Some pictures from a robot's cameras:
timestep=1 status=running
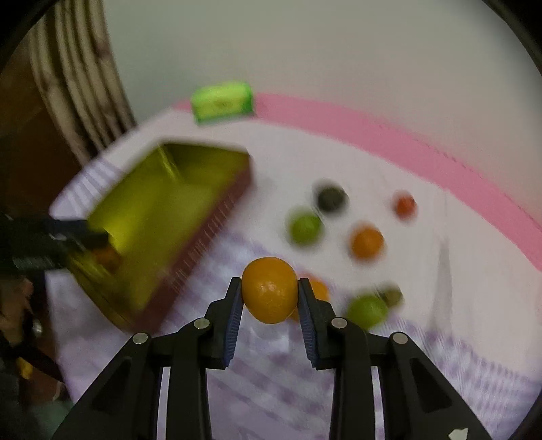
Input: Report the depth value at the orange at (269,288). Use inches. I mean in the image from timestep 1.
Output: 4.3 inches
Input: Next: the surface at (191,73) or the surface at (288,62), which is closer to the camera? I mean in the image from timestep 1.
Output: the surface at (288,62)
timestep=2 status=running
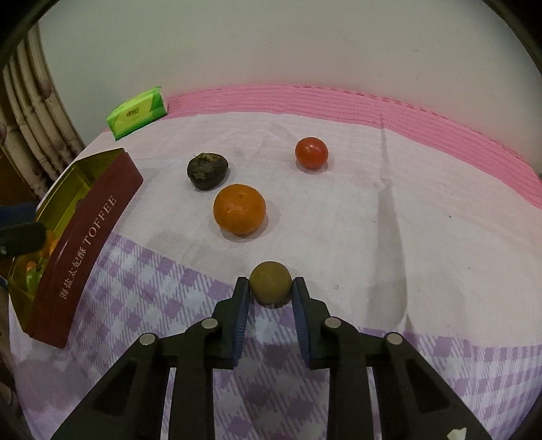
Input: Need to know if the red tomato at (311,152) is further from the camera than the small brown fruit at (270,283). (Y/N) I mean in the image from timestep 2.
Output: Y
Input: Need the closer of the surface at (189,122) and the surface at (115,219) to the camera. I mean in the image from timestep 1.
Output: the surface at (115,219)
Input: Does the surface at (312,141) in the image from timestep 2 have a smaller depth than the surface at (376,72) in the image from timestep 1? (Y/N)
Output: Y
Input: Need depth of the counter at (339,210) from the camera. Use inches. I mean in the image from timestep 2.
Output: 6.3 inches
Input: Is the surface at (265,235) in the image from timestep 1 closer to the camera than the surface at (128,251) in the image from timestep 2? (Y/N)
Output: N
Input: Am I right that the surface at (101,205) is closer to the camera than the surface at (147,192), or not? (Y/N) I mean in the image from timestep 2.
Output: Y
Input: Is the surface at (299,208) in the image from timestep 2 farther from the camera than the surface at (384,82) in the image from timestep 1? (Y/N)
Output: N
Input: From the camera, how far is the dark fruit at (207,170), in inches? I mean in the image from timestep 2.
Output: 7.0 inches
